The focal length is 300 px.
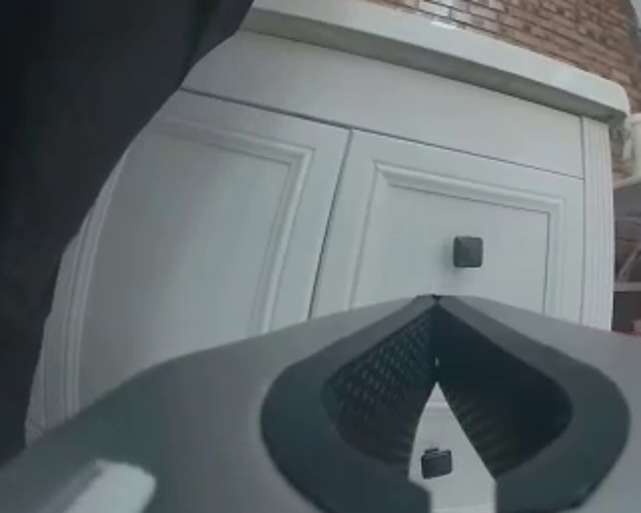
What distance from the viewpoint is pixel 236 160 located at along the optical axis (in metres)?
0.314

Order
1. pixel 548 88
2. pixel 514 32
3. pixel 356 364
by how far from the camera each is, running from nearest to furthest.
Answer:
pixel 356 364
pixel 548 88
pixel 514 32

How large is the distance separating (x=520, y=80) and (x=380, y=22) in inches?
7.04

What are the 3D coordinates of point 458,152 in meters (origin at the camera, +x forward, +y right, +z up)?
(0.282, 0.142, 0.106)

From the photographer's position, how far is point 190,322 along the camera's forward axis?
12.64 inches

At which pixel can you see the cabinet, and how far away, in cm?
[220,244], 31.6 cm

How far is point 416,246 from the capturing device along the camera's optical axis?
29.4 centimetres

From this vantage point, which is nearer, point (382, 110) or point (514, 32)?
point (382, 110)

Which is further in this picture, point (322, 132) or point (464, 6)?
point (464, 6)

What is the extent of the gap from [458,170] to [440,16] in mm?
861

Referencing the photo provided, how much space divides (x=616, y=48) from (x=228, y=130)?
1547 mm

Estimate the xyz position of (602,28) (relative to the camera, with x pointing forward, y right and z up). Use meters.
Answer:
(0.651, 1.173, 0.941)

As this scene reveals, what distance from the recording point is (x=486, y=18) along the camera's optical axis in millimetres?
717

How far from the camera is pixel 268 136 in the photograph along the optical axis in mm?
308

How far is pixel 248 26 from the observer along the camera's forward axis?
0.992ft

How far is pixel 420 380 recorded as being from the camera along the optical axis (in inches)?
4.34

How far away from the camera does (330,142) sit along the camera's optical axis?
0.984 ft
